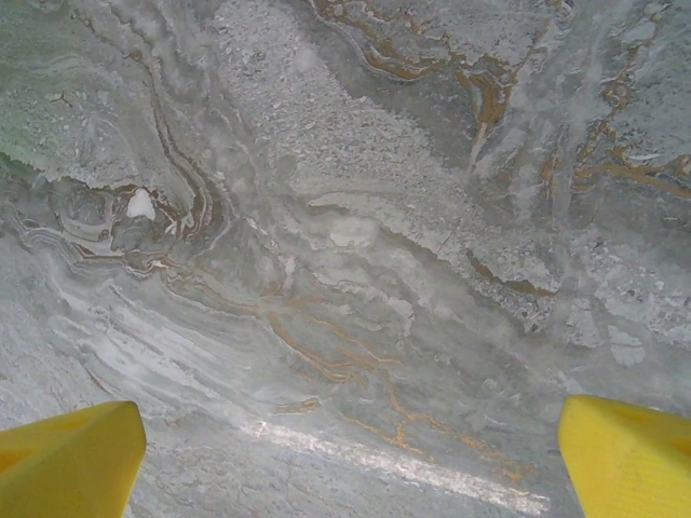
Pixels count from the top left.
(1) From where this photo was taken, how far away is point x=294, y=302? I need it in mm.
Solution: From the look of it, point x=294, y=302 is 215 mm from the camera.
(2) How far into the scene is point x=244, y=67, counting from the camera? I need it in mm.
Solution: The camera sees point x=244, y=67 at a depth of 226 mm.
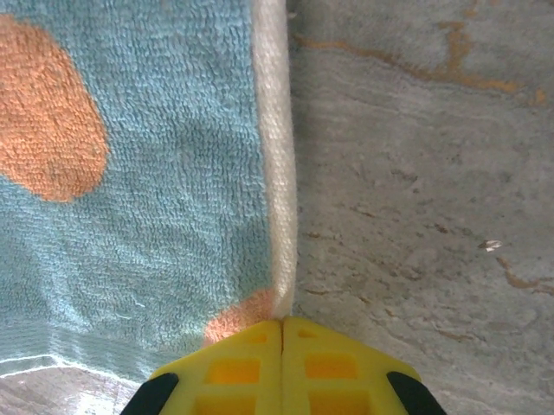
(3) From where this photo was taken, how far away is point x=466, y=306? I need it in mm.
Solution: From the look of it, point x=466, y=306 is 79 mm from the camera.
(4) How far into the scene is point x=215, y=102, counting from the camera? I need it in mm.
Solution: The camera sees point x=215, y=102 at a depth of 75 mm.
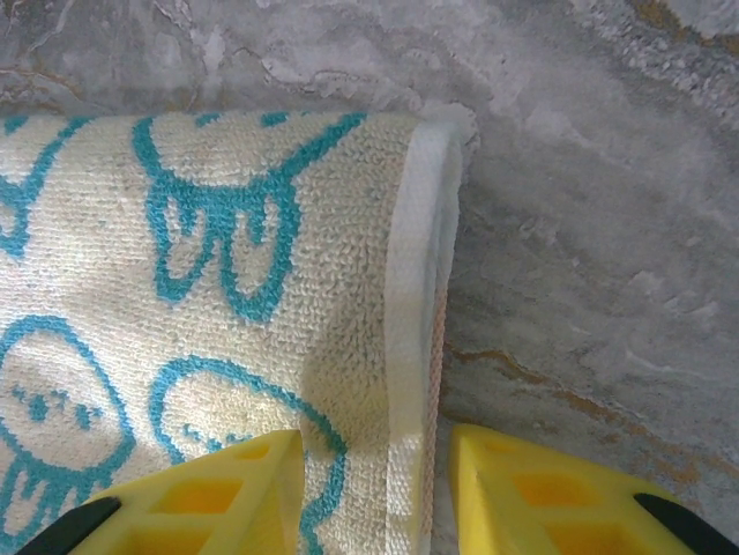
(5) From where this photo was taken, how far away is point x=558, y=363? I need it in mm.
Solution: From the look of it, point x=558, y=363 is 94 mm from the camera.
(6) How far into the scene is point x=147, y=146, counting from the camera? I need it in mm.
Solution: The camera sees point x=147, y=146 at a depth of 95 mm.
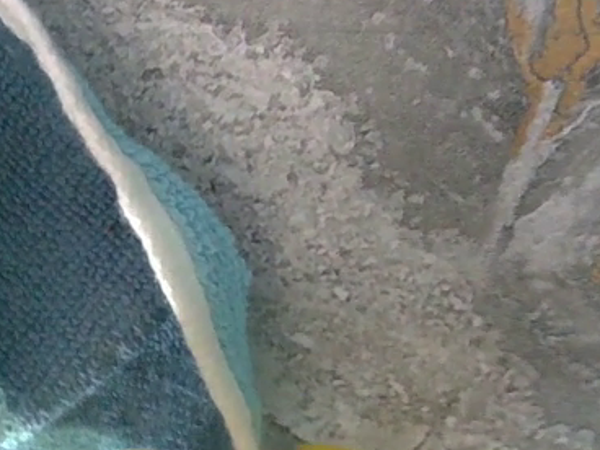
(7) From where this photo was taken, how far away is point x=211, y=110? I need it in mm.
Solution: From the look of it, point x=211, y=110 is 94 mm from the camera.
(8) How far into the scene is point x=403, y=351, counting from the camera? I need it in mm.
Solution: The camera sees point x=403, y=351 at a depth of 93 mm.
